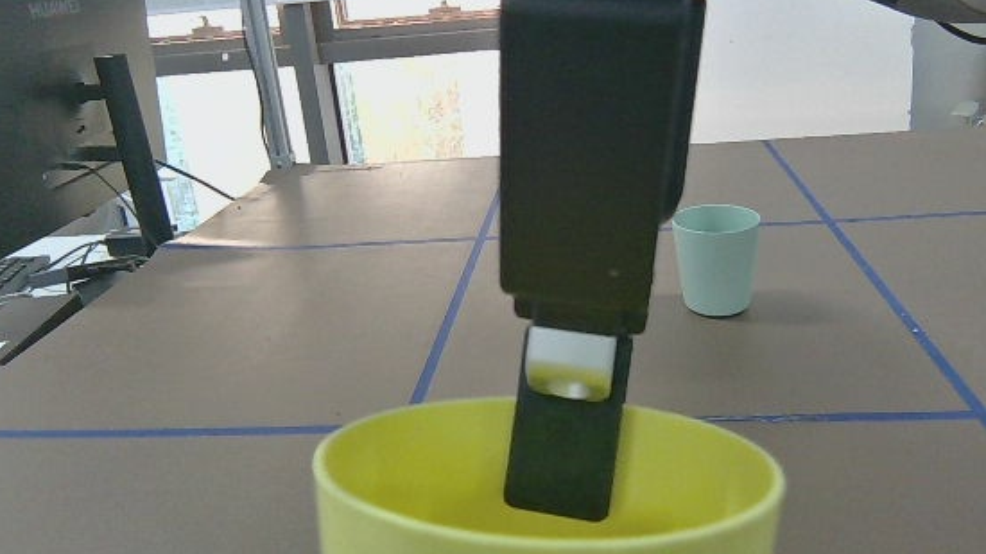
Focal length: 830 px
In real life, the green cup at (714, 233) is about 104 mm long.
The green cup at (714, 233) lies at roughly 710 mm from the camera.
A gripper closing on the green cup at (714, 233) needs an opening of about 66 mm.
